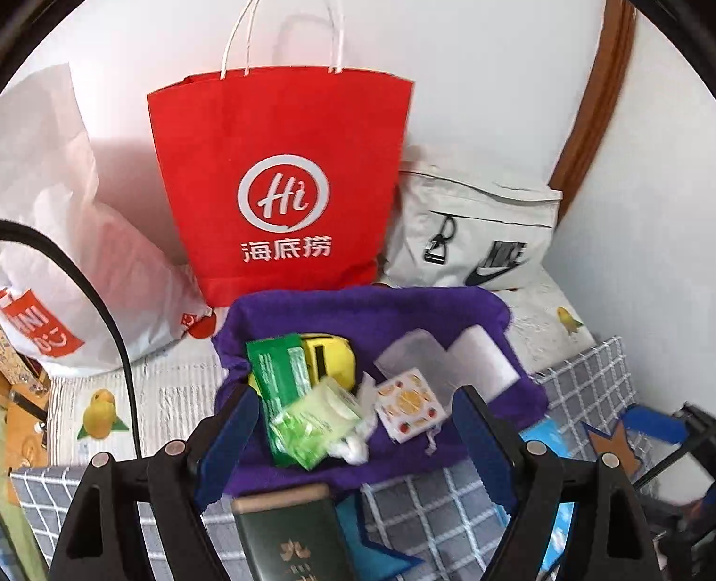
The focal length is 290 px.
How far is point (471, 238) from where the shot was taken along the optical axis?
35.8 cm

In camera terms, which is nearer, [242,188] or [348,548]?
[348,548]

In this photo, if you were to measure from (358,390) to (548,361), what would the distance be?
0.308m

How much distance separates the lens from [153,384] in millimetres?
260

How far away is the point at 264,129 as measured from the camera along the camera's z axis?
20.3 cm

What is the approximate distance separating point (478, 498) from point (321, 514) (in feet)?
0.590

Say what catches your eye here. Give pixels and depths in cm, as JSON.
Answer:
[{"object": "purple cloth", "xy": [478, 310], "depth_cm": 37.4}]

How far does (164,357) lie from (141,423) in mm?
89

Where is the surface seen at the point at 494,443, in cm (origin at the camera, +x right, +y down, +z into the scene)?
(4.1, 4.5, 7.1)

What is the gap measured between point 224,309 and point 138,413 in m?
0.175

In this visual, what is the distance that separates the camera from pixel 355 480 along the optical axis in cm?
20.4

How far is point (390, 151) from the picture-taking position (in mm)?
250

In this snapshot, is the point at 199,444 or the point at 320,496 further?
the point at 320,496

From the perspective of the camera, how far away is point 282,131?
0.685ft

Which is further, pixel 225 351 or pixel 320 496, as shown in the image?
pixel 225 351

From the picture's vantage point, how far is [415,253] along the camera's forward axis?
14.30 inches

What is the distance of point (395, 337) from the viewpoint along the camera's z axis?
351 mm

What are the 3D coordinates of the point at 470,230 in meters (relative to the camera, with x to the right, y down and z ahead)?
(0.146, -0.080, 0.353)
